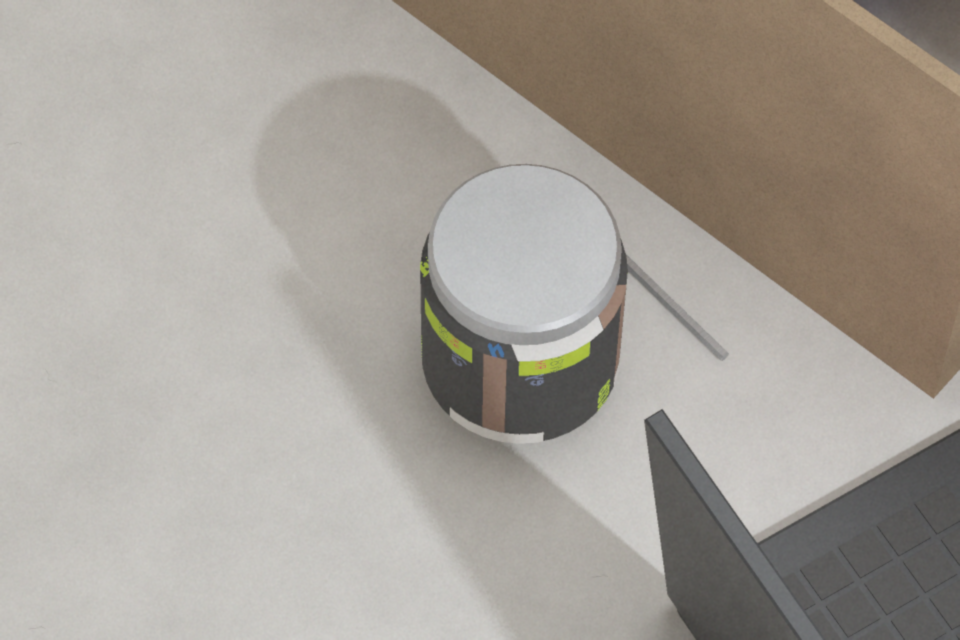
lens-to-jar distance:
1.37 m.
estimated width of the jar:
0.08 m.
